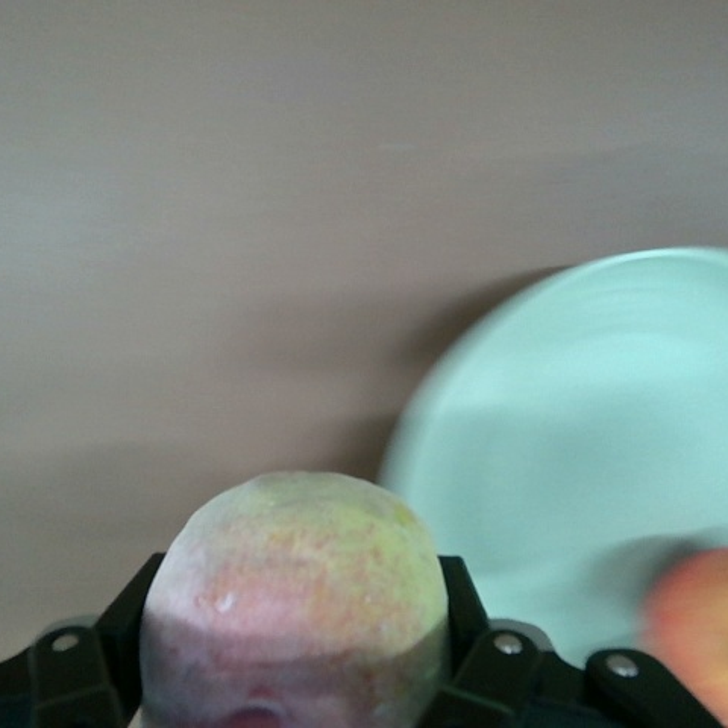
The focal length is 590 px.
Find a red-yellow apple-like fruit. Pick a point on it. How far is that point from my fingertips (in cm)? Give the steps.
Where the fingertips would meet: pixel (311, 580), depth ≈ 16.4 cm
Red-yellow apple-like fruit: pixel (296, 605), depth ≈ 10.1 cm
Forward = object depth - fingertip depth = 10.1 - 16.4 = -6.3 cm
Right of the fingertips ≈ 0.2 cm
Down from the fingertips ≈ -1.8 cm
Total distance = √(forward² + right² + down²) = √((-6.3)² + 0.2² + (-1.8)²) = 6.6 cm
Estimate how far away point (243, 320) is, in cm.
25.1
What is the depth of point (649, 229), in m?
0.258
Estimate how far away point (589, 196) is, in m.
0.254
